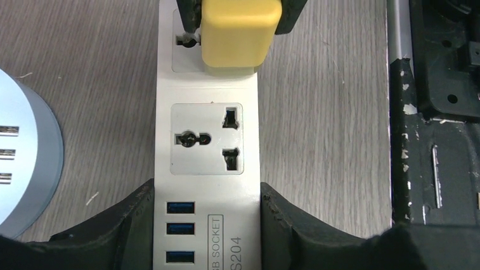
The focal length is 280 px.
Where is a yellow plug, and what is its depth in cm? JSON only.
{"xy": [240, 21], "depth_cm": 8.7}
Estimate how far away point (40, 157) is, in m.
0.14
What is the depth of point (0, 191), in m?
0.13
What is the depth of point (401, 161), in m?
0.17
